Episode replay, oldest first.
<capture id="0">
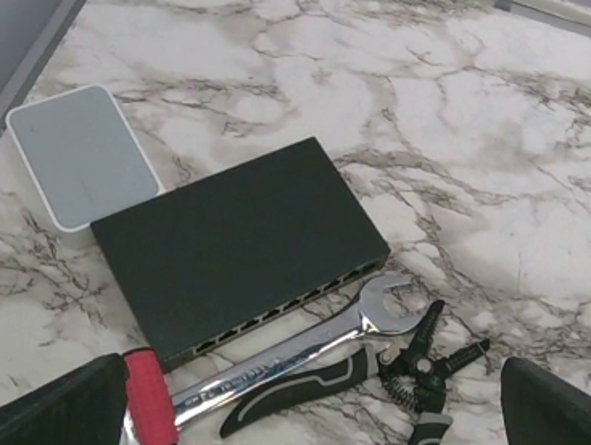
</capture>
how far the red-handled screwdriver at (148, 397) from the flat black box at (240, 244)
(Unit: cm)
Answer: About 10.9 centimetres
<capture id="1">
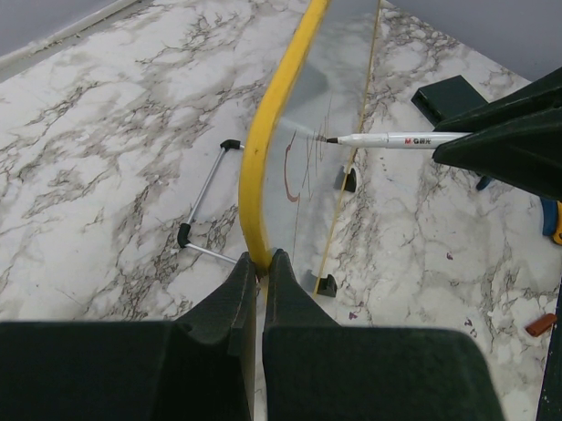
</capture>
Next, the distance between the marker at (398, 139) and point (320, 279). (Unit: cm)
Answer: About 20.1 centimetres
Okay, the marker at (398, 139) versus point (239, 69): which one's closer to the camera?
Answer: The marker at (398, 139)
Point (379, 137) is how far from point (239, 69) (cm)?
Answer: About 36.5 centimetres
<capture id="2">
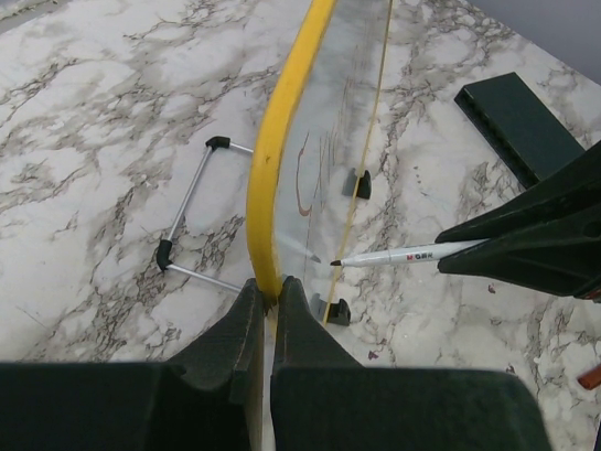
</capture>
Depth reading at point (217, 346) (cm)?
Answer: About 8.7 centimetres
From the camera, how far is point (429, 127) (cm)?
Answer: About 52.9 centimetres
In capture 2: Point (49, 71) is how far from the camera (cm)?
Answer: About 43.5 centimetres
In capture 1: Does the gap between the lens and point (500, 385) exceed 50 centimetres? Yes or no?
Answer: No
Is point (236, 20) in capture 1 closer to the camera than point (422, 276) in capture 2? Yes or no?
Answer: No
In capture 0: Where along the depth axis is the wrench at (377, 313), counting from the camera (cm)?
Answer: About 39.6 centimetres
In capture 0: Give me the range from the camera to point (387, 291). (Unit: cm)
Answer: About 41.2 centimetres
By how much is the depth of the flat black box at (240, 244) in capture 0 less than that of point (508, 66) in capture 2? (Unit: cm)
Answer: 23.8 centimetres
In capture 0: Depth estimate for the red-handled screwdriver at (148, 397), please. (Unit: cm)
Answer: About 33.4 centimetres
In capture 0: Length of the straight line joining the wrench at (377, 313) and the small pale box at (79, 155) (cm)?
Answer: About 21.5 centimetres
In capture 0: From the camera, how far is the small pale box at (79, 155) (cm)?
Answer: About 41.9 centimetres
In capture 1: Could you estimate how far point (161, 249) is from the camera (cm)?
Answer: About 36.3 centimetres
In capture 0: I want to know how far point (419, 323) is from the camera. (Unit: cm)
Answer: About 39.6 centimetres
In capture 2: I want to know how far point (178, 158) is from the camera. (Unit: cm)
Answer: About 42.1 centimetres
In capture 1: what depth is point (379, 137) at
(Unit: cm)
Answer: About 21.0 centimetres
